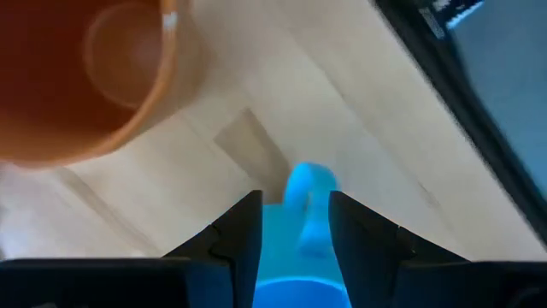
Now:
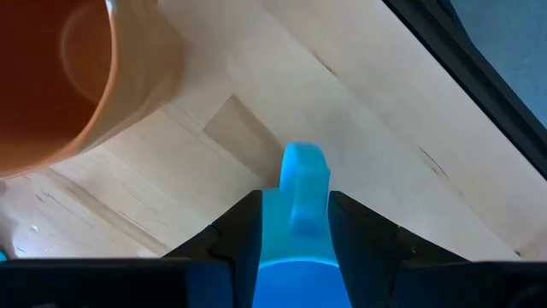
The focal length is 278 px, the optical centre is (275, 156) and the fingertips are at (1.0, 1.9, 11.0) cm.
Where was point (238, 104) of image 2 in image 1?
[251, 118]
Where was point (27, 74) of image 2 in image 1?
[52, 68]
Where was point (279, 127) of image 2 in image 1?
[288, 145]
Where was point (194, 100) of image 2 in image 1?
[208, 107]
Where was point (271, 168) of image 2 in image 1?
[276, 184]
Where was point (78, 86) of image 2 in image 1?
[97, 86]
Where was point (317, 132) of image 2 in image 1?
[323, 152]
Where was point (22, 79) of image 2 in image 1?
[47, 73]
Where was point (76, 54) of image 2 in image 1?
[101, 53]
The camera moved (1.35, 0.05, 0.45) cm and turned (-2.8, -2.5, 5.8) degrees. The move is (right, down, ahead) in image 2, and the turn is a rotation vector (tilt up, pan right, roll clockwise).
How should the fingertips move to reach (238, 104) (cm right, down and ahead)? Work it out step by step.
Match in image 1: (251, 118)
Lens distortion: small
With the camera's turn undone = (251, 118) rotated by (2.8, 2.5, -5.8) degrees = (259, 106)
Parallax in x = 259 − 238 = 21 px
Pixels from centre = 259 − 275 = -16 px
Depth = (focal length × move right − pixels from centre × move ahead) ÷ parallax = (278 × 1.35 − (-16) × 0.45) ÷ 21 = (375.3 − (-7.2)) ÷ 21 = 382.5 ÷ 21 = 18.2 cm
Right of the camera = (x − centre x) × depth ÷ focal length = (238 − 275) × 18.2 ÷ 278 = -2.4 cm
Down from the camera = (y − centre y) × depth ÷ focal length = (104 − 156) × 18.2 ÷ 278 = -3.4 cm
Offset = (right, down, depth) − fingertips = (-2.4, -3.4, 18.2) − (1.0, 1.9, 11.0) = (-3.4, -5.3, 7.2) cm
Is that point where the fingertips would close? no
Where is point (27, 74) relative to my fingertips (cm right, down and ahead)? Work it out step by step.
Match in image 1: (52, 68)
Lens distortion: small
With the camera's turn undone = (52, 68) rotated by (2.8, 2.5, -5.8) degrees = (60, 78)
Parallax in x = 60 − 27 = 33 px
Pixels from centre = 60 − 275 = -215 px
Depth = (focal length × move right − pixels from centre × move ahead) ÷ parallax = (278 × 1.35 − (-215) × 0.45) ÷ 33 = (375.3 − (-96.75)) ÷ 33 = 472.05 ÷ 33 = 14.3 cm
Right of the camera = (x − centre x) × depth ÷ focal length = (27 − 275) × 14.3 ÷ 278 = -12.8 cm
Down from the camera = (y − centre y) × depth ÷ focal length = (74 − 156) × 14.3 ÷ 278 = -4.2 cm
Offset = (right, down, depth) − fingertips = (-12.8, -4.2, 14.3) − (1.0, 1.9, 11.0) = (-13.8, -6.1, 3.3) cm
Is that point where the fingertips would close? no
